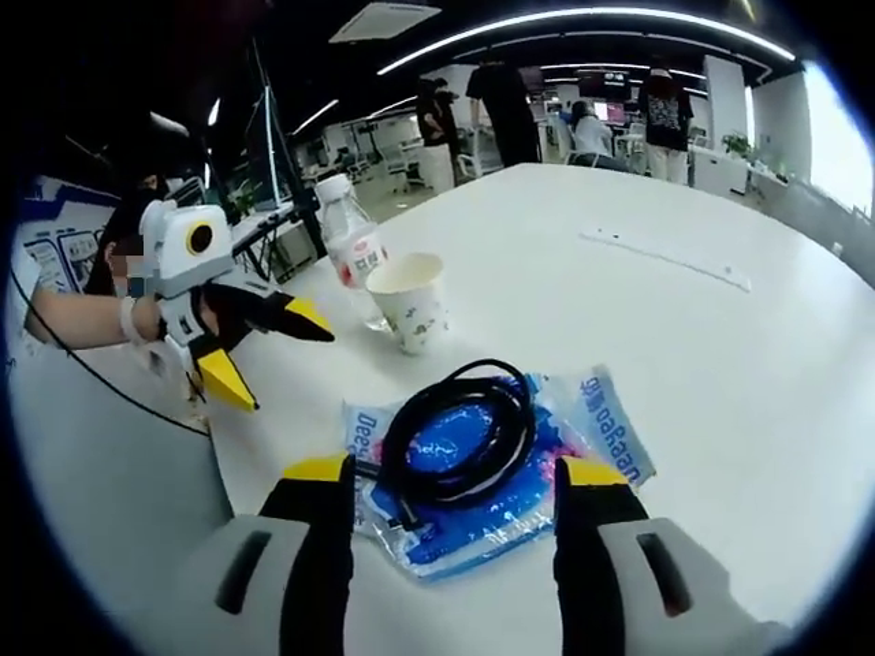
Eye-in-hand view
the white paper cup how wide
The real width of the white paper cup is roughly 5.5 cm.
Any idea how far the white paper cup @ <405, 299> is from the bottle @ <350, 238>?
The actual distance between the white paper cup @ <405, 299> and the bottle @ <350, 238> is close to 9.2 cm.
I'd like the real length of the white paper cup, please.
Based on the photo, the length of the white paper cup is estimated at 9.4 cm.
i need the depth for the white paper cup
The camera is separated from the white paper cup by 23.3 cm.
